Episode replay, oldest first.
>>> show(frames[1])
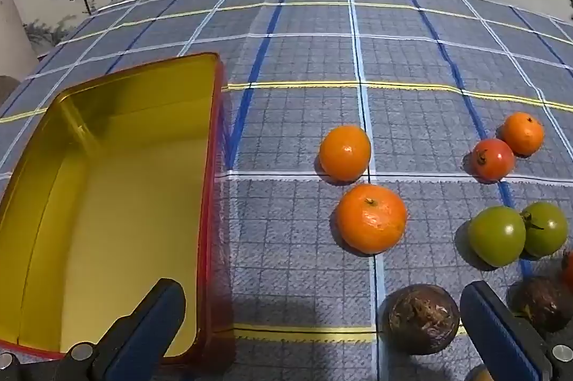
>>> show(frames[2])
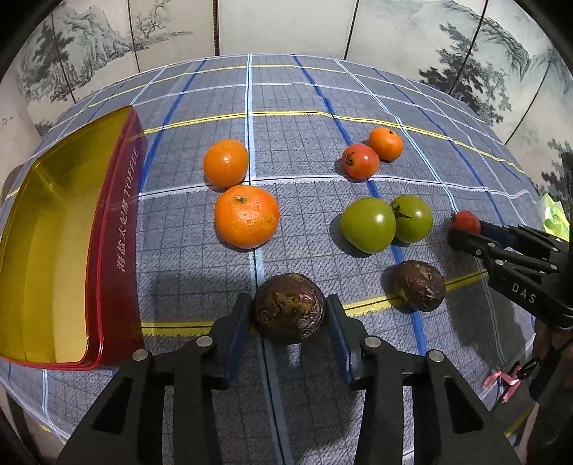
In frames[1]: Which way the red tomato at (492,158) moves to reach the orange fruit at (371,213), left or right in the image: left.
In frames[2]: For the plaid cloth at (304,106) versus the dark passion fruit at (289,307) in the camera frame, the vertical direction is up.
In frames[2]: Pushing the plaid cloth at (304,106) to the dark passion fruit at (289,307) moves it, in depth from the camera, closer
